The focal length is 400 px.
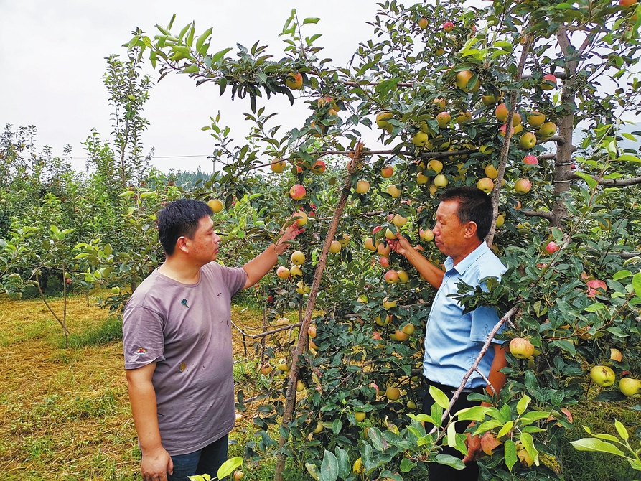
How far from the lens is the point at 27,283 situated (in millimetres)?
3025

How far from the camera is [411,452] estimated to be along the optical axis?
869 mm

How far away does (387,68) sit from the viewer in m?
1.61

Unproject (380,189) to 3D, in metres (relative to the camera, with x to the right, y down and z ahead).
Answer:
(0.27, -0.23, 1.77)

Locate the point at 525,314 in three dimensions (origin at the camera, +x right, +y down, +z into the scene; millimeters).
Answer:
(574, 208, 1117)

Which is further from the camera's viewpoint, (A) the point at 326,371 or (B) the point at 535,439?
(A) the point at 326,371

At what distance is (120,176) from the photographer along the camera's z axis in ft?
19.8

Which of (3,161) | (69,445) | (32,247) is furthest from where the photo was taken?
(3,161)

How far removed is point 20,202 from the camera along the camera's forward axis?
7.15 m

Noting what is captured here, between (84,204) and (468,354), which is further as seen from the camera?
(84,204)

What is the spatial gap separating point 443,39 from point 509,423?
2.54m

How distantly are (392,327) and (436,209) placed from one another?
1.98ft

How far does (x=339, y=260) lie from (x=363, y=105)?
985 millimetres

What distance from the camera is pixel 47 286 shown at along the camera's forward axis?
6.79 meters

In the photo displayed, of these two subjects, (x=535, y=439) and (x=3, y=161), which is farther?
(x=3, y=161)

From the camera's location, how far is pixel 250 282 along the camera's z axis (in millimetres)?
1973

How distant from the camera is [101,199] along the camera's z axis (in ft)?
18.5

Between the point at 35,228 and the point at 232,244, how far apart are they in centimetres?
178

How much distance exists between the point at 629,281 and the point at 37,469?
3.36 m

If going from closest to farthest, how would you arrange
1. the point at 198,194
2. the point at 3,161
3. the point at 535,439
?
the point at 535,439
the point at 198,194
the point at 3,161

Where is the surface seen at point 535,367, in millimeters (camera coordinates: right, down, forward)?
(722, 425, 1335)

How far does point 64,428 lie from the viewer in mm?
3014

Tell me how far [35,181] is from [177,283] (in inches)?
297
